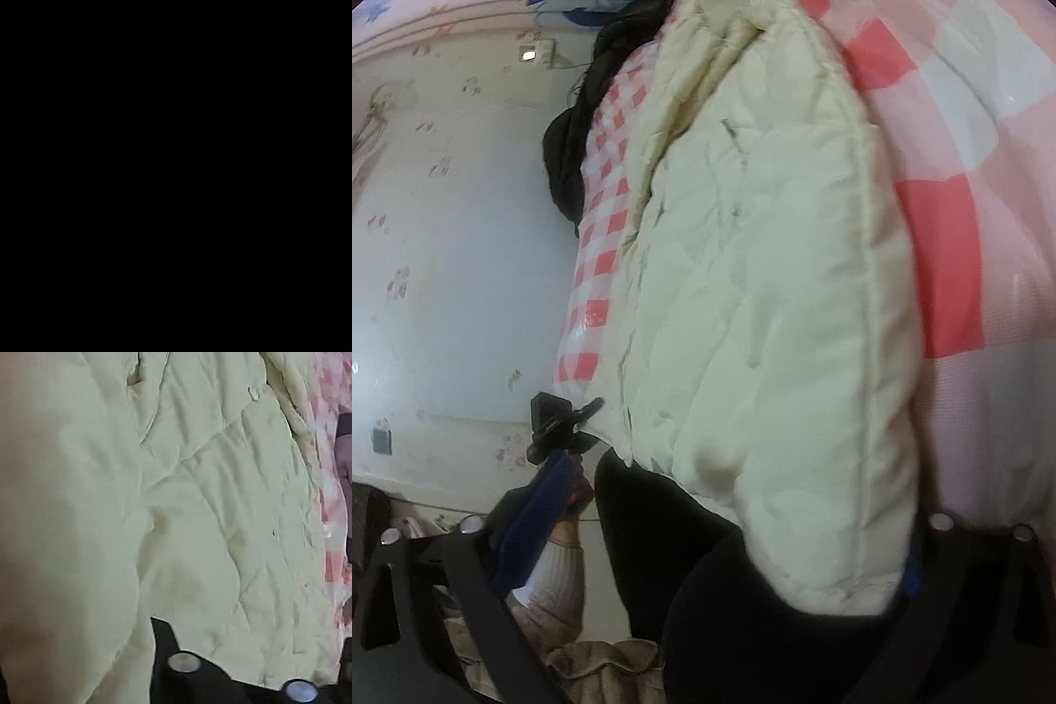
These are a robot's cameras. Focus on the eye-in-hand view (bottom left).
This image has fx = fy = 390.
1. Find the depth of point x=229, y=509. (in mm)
278 millimeters
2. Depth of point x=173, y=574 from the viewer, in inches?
8.1 inches
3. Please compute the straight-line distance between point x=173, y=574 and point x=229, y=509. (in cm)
9.0 centimeters
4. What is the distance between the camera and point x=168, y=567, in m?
0.202 meters
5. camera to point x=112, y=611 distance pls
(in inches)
3.3 inches
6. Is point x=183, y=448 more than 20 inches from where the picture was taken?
No
